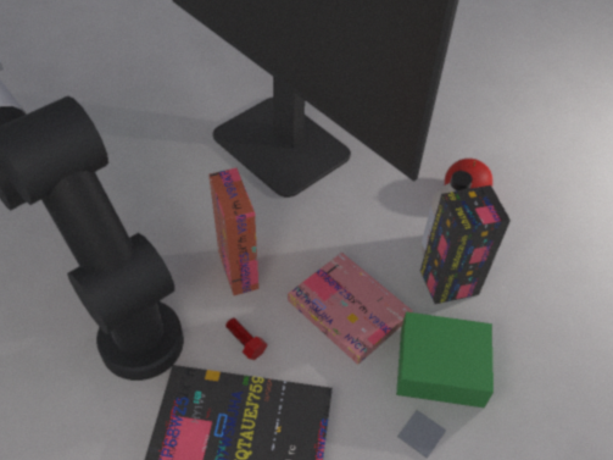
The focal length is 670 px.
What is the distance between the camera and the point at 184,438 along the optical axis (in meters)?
0.852

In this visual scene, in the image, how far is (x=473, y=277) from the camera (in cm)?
98.6

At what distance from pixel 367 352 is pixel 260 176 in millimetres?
385

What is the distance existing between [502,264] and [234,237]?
17.58 inches

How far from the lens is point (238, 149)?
1207mm

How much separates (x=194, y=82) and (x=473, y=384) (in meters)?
0.808

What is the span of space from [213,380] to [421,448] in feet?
0.957

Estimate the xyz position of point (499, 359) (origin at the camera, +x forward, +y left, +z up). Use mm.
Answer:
(963, -280, -188)

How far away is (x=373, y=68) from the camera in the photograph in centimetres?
91.6

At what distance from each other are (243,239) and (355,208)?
28.0 cm

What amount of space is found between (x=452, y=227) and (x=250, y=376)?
342mm

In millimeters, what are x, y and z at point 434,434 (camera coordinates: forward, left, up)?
(882, -171, -274)

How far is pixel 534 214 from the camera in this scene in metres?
1.143

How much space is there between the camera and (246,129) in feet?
4.069

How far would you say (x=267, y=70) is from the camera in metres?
1.123

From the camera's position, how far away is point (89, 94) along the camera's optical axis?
130.5cm

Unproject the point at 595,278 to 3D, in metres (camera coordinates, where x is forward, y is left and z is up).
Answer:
(1.060, -0.461, -0.078)

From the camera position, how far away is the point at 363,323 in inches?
38.15
